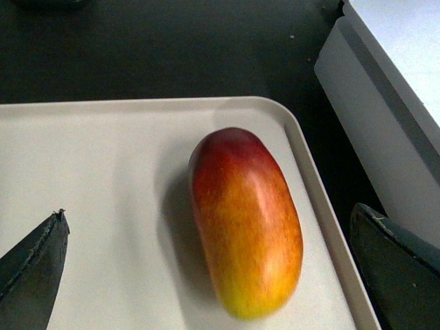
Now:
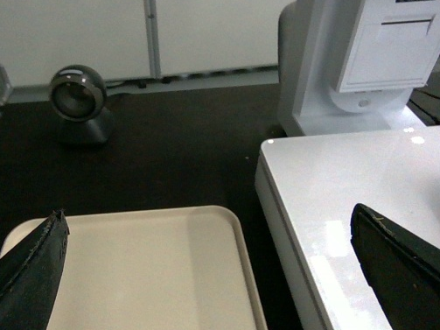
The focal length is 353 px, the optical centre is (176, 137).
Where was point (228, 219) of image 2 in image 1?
[277, 117]
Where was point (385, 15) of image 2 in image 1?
out of view
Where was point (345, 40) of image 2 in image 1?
out of view
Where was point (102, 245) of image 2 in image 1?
[82, 149]
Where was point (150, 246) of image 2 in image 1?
[160, 153]
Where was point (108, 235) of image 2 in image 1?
[90, 135]
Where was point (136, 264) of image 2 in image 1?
[139, 180]
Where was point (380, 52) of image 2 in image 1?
out of view
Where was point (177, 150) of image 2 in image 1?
[189, 22]
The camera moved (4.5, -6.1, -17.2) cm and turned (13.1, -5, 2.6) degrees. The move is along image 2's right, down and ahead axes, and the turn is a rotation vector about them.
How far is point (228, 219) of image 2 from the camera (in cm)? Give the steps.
In image 1: (277, 117)
Lens distortion: small
Corrected for the turn = (277, 117) rotated by (-13.1, 5, -2.6) degrees = (314, 193)
Parallax in x = 314 - 228 = 86 px
Pixels from centre = 314 - 176 = 138 px
Depth = (focal length · move right - pixels from centre · move ahead) / parallax = (353 · 4.5 - 138 · (-17.2)) / 86 = (1588.5 - (-2373.6)) / 86 = 3962.1 / 86 = 46.1 cm
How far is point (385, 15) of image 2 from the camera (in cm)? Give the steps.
In image 1: out of view, so can't triangulate
Estimated depth ≈ 40.6 cm
